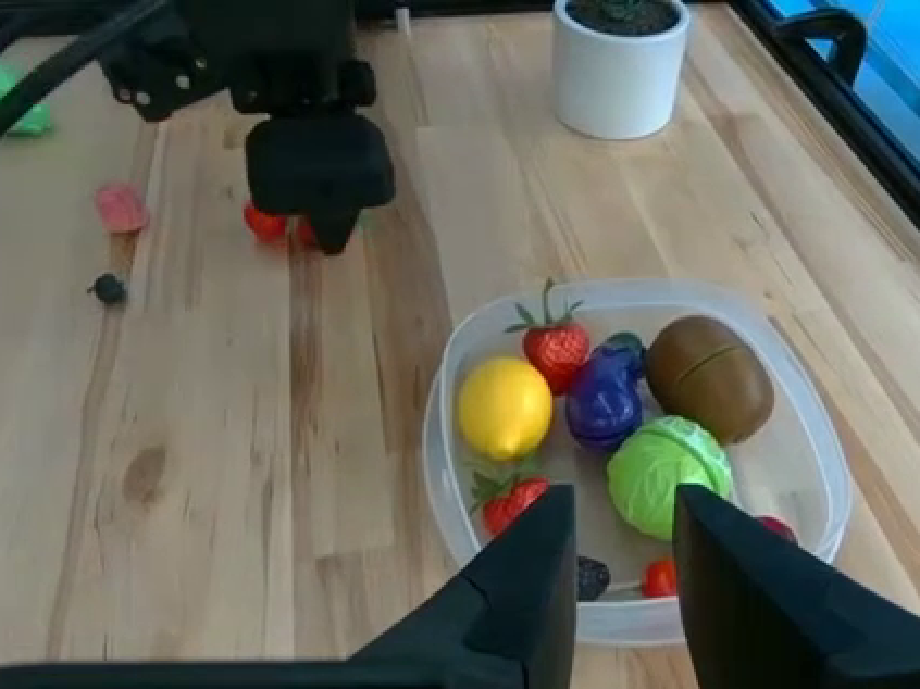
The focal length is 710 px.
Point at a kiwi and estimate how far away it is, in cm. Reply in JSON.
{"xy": [707, 377], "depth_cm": 31.8}
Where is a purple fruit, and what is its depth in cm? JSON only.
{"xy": [603, 392], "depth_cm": 31.8}
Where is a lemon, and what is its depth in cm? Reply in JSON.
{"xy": [505, 407], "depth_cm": 31.0}
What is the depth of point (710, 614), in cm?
8.6
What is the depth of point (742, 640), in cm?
7.5
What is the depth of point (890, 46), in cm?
281.7
